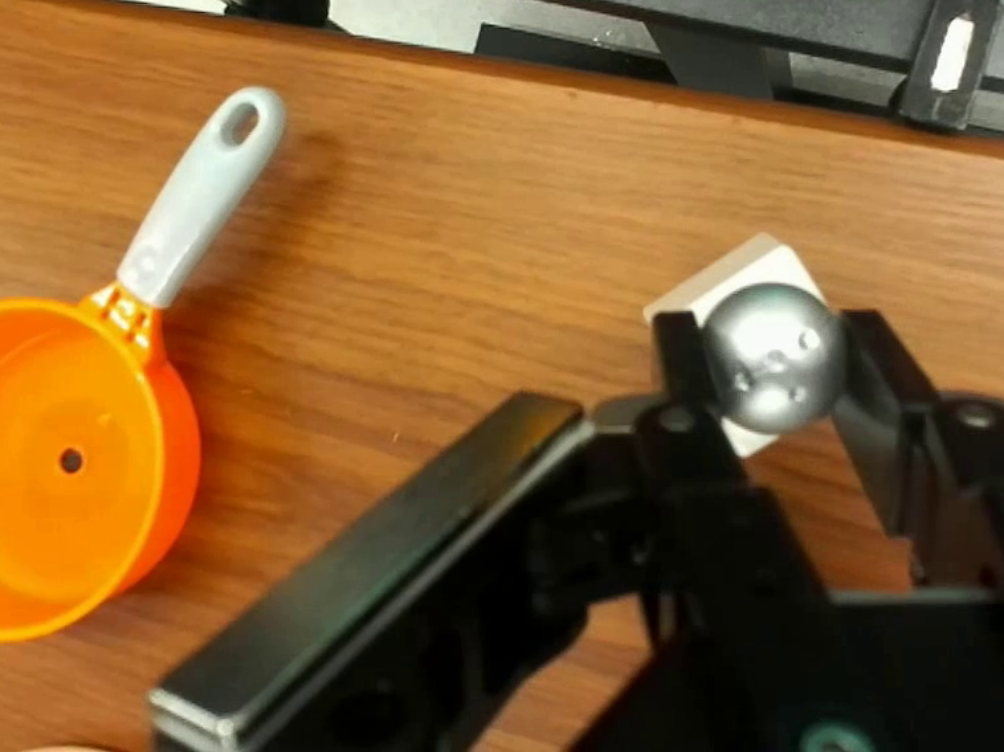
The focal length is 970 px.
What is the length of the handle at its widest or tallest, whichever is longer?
6.5 centimetres
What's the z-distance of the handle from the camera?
25.2 centimetres
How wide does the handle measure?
1.8 centimetres
